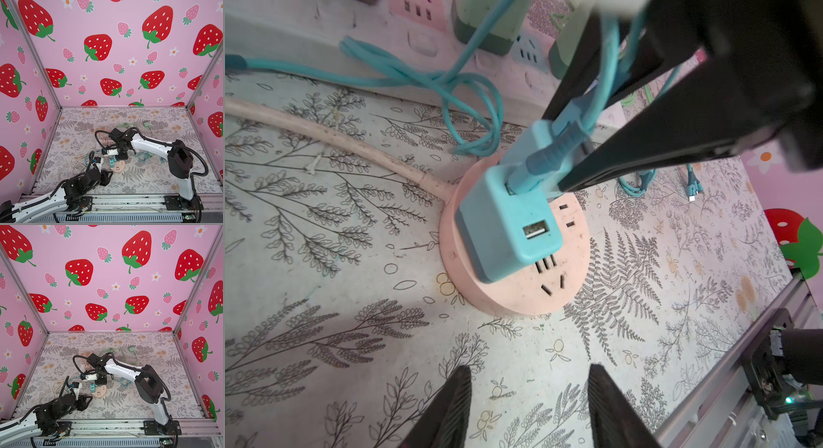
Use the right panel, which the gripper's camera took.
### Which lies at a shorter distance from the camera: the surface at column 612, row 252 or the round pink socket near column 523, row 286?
The round pink socket near column 523, row 286

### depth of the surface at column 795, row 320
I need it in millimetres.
Roughly 422 millimetres

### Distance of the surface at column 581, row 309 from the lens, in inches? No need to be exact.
Roughly 8 inches

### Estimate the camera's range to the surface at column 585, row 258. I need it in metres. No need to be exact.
Roughly 0.17 metres

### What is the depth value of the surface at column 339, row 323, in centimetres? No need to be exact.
Roughly 12 centimetres

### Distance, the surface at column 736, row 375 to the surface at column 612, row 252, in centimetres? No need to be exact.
Roughly 22 centimetres

